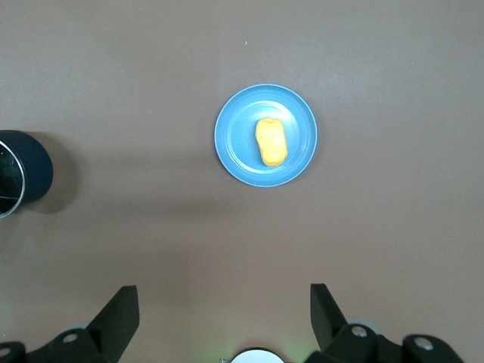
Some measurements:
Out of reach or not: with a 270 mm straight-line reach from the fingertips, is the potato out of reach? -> Yes.
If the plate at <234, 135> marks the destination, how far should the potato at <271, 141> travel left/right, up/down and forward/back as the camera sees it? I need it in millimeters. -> Left 69 mm, then up 18 mm, then forward 45 mm.
